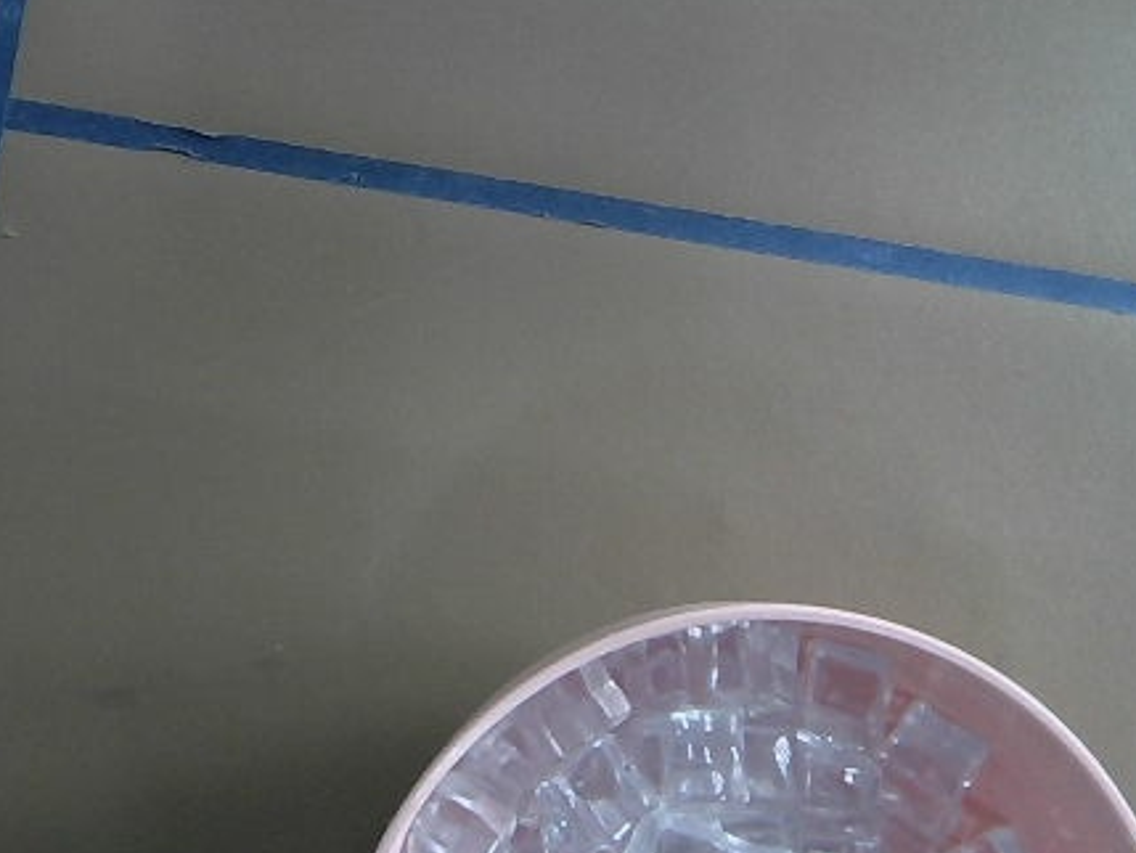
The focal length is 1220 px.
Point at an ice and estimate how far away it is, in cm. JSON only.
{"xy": [933, 758], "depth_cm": 33.2}
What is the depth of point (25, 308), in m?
0.38
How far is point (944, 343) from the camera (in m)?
0.39
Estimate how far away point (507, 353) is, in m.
0.39
